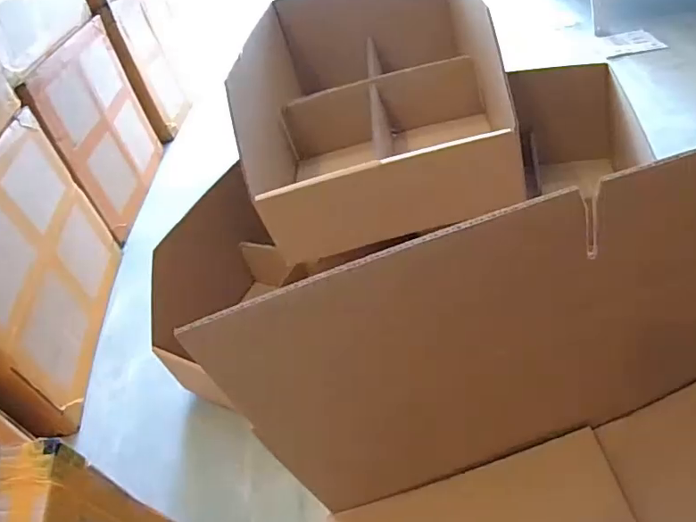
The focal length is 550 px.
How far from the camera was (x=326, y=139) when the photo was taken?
0.878 meters

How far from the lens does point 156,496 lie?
0.824m

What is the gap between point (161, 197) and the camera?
153.2 cm

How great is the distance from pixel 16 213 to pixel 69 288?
0.211 meters

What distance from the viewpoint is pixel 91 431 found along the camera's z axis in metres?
0.946

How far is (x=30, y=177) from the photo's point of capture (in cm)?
101.6

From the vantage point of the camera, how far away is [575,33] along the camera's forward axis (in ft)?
5.238

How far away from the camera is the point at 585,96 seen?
91.4cm

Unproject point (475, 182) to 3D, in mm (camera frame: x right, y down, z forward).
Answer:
(141, -89, 596)

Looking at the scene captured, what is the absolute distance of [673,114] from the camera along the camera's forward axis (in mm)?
1070

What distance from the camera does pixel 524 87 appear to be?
1018 mm

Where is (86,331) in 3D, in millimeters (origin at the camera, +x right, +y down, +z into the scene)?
(-589, 143, 1114)

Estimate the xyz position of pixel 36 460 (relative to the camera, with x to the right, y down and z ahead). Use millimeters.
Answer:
(-341, 198, 485)
